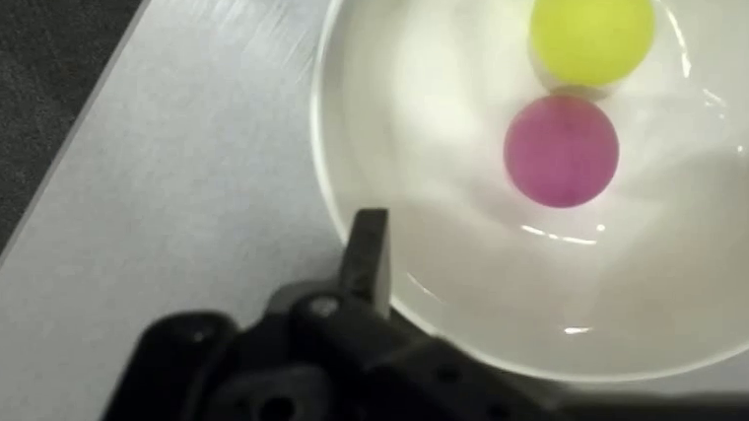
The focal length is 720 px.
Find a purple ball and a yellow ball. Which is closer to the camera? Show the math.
Purple ball: at (563, 152), depth ~ 24.6 cm
Yellow ball: at (590, 25), depth ~ 22.3 cm
Compare the depths: 22.3 < 24.6
Closer to the camera: yellow ball
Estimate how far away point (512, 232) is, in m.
0.267
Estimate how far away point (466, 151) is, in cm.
26.4
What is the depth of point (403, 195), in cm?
24.6
